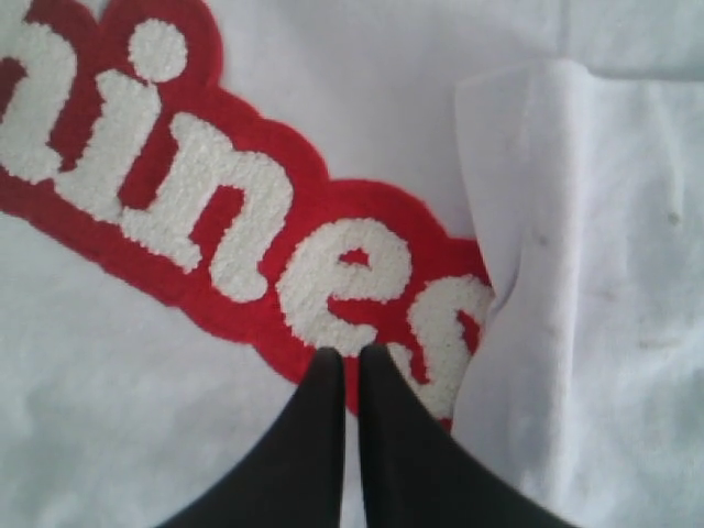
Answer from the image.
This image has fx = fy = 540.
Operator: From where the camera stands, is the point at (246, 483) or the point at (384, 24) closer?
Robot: the point at (246, 483)
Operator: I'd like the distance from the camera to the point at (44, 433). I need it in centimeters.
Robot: 18 cm
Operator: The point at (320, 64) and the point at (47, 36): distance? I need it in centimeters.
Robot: 8 cm
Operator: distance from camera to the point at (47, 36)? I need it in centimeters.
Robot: 17 cm
